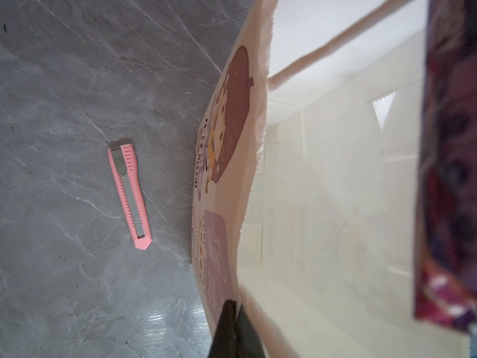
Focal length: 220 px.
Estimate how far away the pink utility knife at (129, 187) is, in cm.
29.8
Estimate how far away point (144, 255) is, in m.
0.332
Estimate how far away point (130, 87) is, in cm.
33.6
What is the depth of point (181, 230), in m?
0.345
